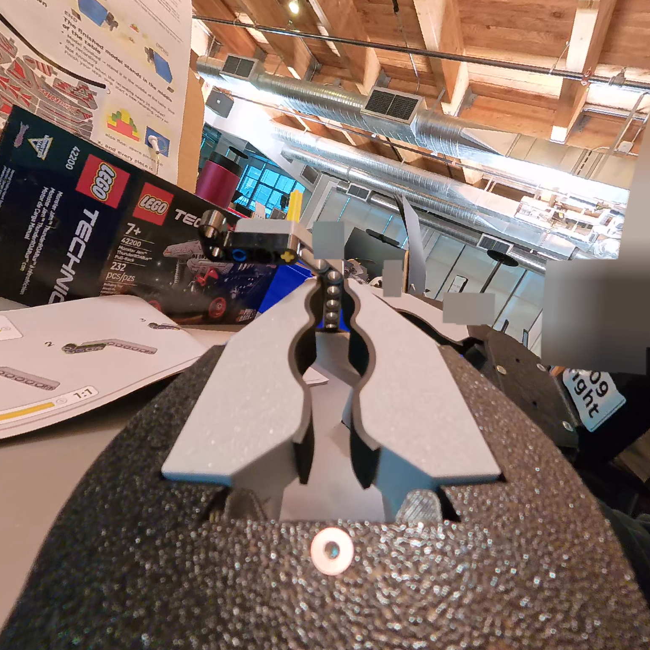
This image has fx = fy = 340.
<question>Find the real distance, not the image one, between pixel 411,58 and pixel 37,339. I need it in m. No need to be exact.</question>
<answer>5.0 m</answer>
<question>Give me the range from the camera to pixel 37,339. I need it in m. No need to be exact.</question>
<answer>0.2 m</answer>
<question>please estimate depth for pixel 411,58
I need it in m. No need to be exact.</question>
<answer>3.9 m</answer>
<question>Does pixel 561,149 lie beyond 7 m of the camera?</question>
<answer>no</answer>
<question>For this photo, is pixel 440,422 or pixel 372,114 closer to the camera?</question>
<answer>pixel 440,422</answer>
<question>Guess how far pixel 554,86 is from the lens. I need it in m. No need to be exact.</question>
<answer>3.4 m</answer>
